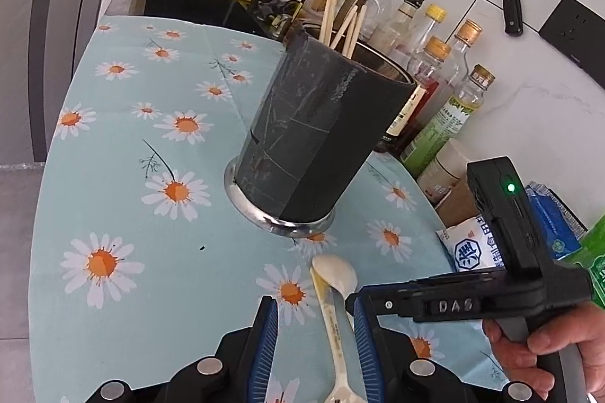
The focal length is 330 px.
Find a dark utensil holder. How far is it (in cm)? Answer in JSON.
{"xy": [326, 108], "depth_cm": 21.7}
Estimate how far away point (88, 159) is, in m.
0.242
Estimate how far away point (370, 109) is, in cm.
21.9
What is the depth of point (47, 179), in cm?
20.7
